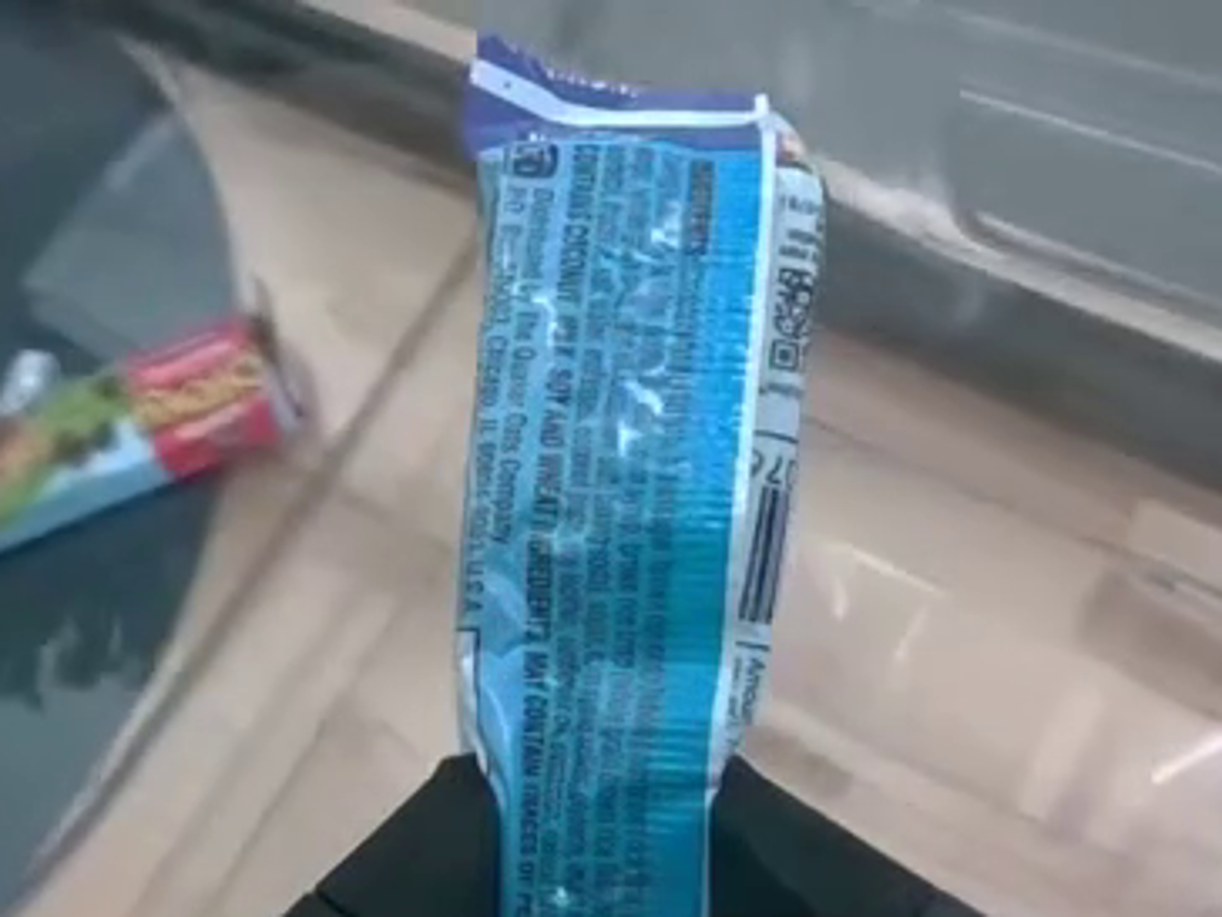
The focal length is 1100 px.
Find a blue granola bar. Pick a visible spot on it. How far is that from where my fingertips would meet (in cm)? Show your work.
Where the fingertips would meet: at (587, 798), depth ≈ 10.9 cm
Blue granola bar: at (619, 471), depth ≈ 9.3 cm
Ahead = object depth - fingertip depth = 9.3 - 10.9 = -1.6 cm
Right of the fingertips ≈ 0.1 cm
Down from the fingertips ≈ -3.0 cm
Straight-line distance = sqrt(ahead^2 + right^2 + down^2) = sqrt((-1.6)^2 + 0.1^2 + (-3.0)^2) = 3.4 cm
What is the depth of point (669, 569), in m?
0.09
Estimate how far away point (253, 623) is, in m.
0.27
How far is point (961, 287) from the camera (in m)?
0.25
